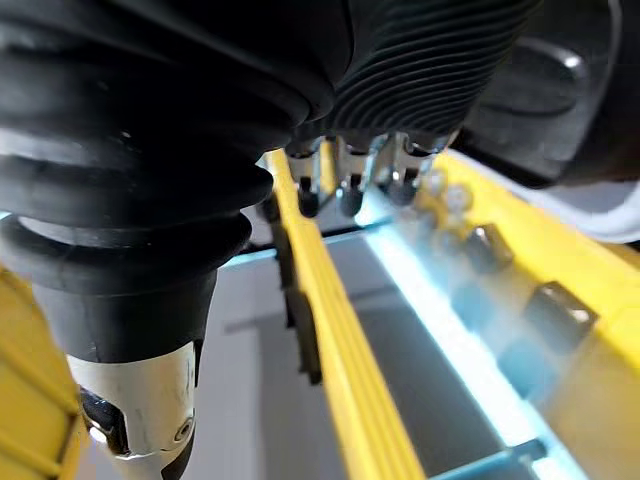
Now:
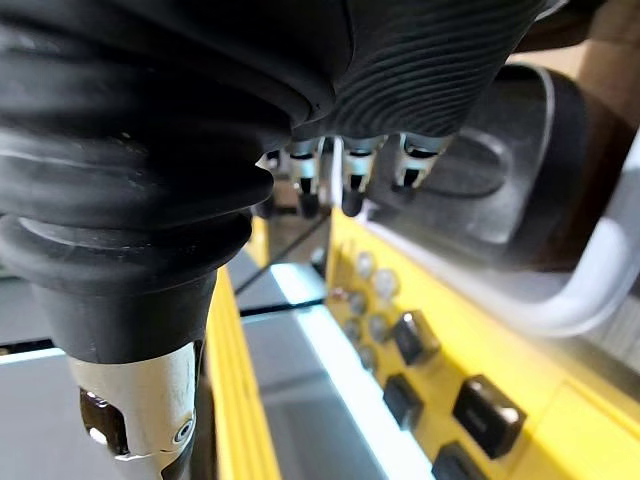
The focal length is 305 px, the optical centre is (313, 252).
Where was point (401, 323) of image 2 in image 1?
[473, 237]
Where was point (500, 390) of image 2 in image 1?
[572, 294]
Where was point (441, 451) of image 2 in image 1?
[508, 348]
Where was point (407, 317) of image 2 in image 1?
[479, 231]
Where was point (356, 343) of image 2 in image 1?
[426, 258]
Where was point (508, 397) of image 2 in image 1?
[580, 300]
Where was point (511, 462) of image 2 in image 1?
[578, 357]
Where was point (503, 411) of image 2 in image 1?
[574, 313]
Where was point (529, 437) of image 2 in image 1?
[599, 335]
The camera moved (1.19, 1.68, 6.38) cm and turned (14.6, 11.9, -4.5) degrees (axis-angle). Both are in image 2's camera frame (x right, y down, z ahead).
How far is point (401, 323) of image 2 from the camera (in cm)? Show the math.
Match in image 1: (473, 237)
Lens distortion: small
Corrected for the turn = (473, 237) rotated by (-14.6, -11.9, 4.5) degrees = (399, 323)
Shift in x = 399 - 401 = -2 px, too small to triangulate
Depth by eye ~ 73.1 cm
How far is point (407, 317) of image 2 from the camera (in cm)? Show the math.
Match in image 1: (479, 231)
Lens distortion: small
Corrected for the turn = (479, 231) rotated by (-14.6, -11.9, 4.5) degrees = (404, 318)
Shift in x = 404 - 407 = -3 px, too small to triangulate
Depth by eye ~ 72.5 cm
